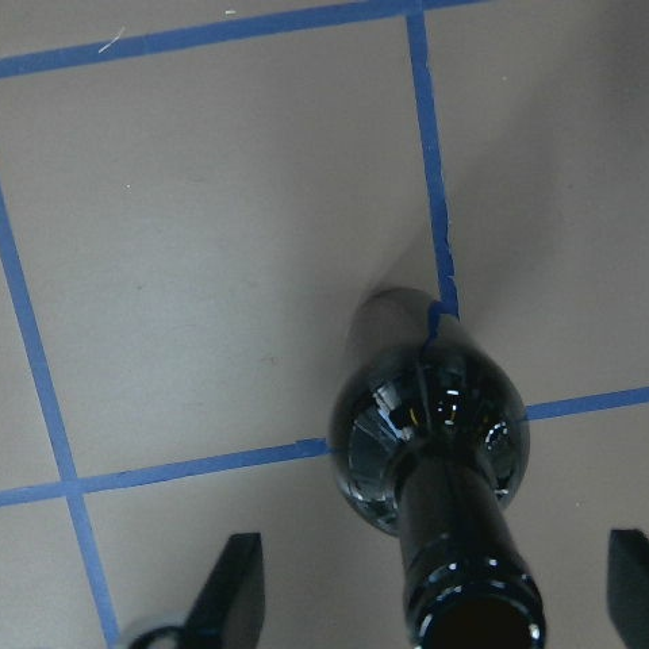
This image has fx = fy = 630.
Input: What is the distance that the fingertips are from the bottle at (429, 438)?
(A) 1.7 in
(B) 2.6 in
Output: (A)
